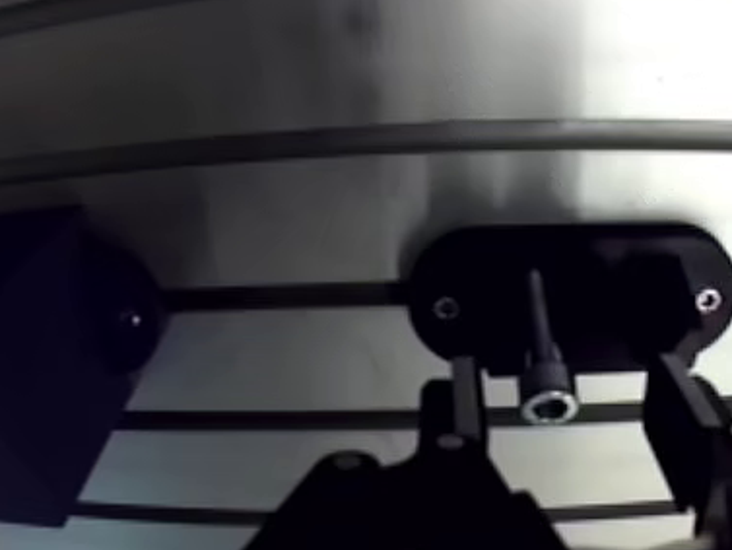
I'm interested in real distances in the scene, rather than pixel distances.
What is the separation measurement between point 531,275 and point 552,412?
1.80 inches

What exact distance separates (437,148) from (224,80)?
6.5 centimetres

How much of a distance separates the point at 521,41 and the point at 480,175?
0.136ft

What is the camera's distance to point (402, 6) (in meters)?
0.195

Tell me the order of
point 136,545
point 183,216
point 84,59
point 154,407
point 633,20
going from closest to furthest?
point 633,20
point 84,59
point 183,216
point 154,407
point 136,545

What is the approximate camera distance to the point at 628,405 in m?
0.249

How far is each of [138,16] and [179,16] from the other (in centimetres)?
1.3

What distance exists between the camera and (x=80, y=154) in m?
0.229

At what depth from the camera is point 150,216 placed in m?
0.231

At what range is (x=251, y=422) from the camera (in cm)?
26.9

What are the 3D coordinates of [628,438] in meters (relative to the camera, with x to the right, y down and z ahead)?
(0.094, 0.059, 0.253)

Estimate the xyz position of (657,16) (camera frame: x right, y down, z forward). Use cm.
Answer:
(7.9, -7.3, 18.7)

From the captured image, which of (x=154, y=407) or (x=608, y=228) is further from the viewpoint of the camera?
(x=154, y=407)

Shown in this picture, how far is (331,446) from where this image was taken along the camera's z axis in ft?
0.876

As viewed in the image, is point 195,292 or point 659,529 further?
point 659,529

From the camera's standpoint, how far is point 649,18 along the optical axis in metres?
0.188

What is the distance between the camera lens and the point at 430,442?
13.8cm

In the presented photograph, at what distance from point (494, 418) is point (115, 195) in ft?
0.488

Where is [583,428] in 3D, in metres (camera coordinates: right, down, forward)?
(0.077, 0.054, 0.253)

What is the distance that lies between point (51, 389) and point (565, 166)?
0.538 feet

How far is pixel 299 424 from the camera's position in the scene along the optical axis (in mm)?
267

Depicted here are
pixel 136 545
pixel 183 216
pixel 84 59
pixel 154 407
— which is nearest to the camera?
pixel 84 59

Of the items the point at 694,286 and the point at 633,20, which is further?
the point at 694,286
